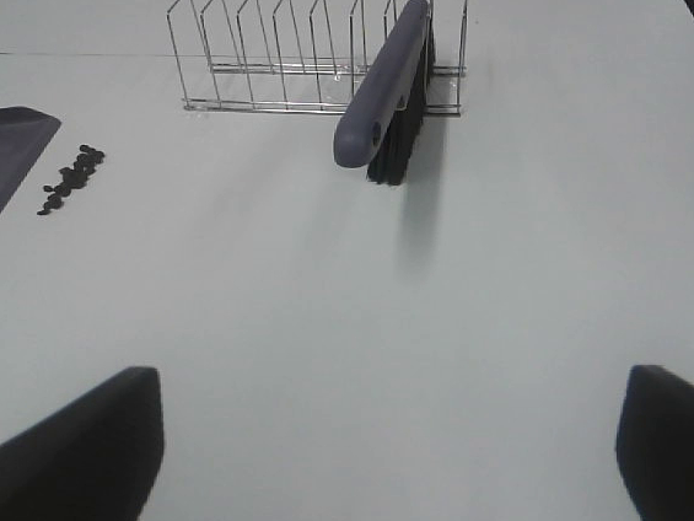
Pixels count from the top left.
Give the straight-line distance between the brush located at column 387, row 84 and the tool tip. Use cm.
Roughly 37.8 cm
